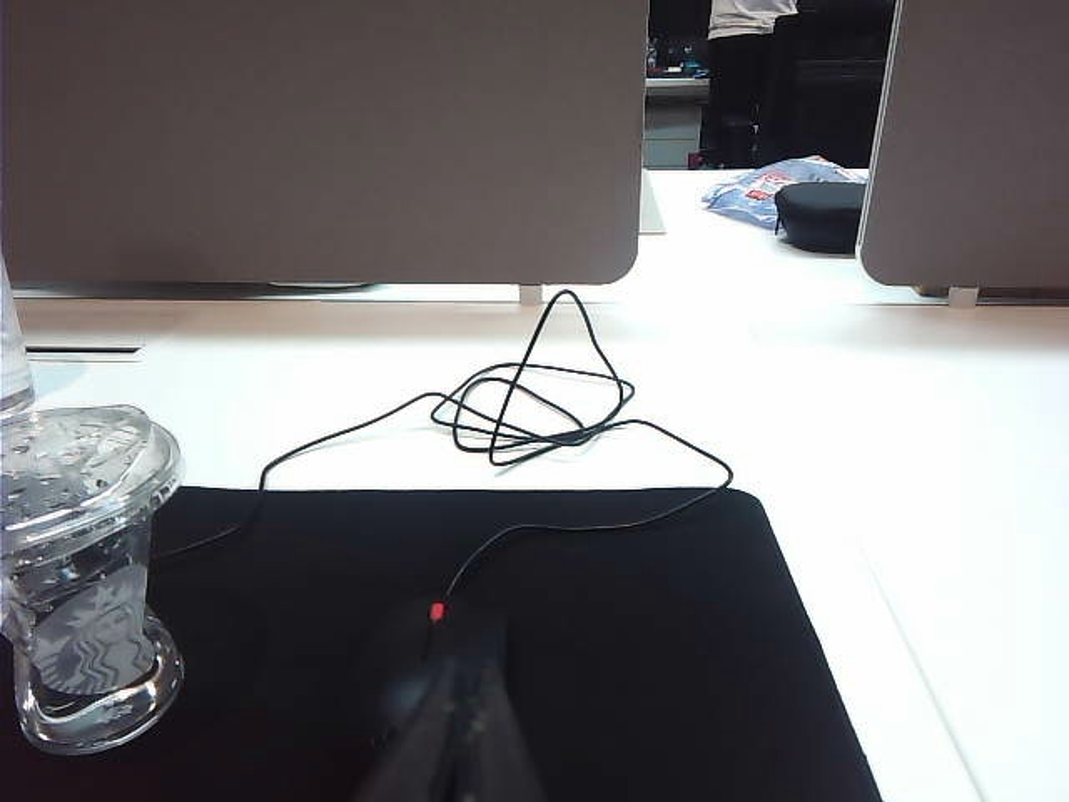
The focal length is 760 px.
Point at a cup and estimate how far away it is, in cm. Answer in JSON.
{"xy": [75, 575], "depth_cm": 23.8}
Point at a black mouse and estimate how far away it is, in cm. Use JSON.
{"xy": [418, 659], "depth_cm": 28.1}
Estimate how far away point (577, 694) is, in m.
0.298
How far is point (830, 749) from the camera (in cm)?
27.6
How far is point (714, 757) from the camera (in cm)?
27.3
